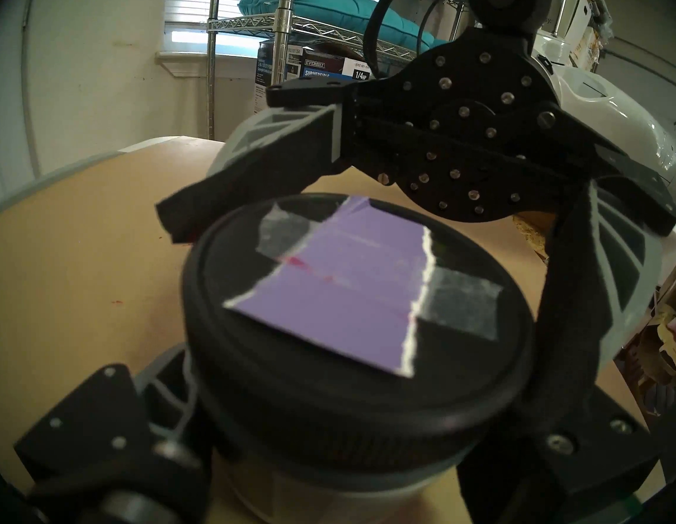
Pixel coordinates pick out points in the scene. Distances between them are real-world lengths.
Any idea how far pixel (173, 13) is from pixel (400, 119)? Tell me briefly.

Around 104.3 centimeters, point to point.

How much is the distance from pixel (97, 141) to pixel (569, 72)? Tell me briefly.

Straight line: 107.3 centimeters.

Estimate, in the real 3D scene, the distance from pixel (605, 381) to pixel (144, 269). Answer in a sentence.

That's roughly 28.7 centimeters.

